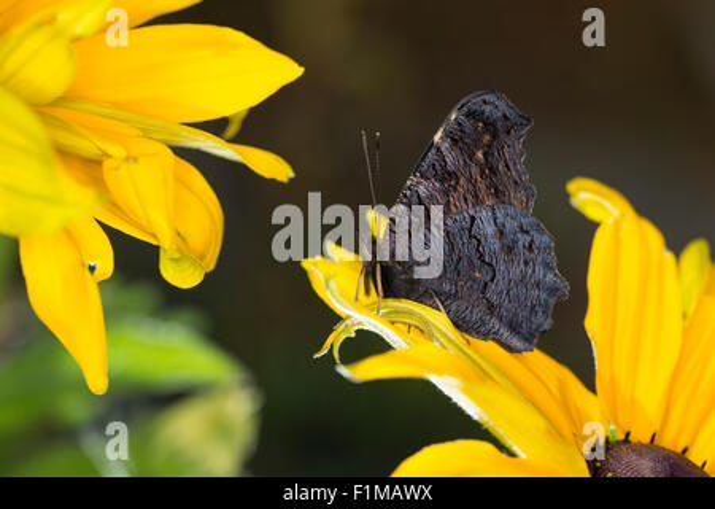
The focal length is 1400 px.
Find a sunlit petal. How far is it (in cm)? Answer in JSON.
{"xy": [181, 72], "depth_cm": 19.3}
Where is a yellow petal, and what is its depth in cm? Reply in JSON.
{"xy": [488, 355], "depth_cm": 21.2}
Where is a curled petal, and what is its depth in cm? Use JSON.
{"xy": [183, 137], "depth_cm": 18.7}
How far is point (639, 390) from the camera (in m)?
0.22
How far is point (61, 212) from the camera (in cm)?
16.5
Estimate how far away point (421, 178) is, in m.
0.21
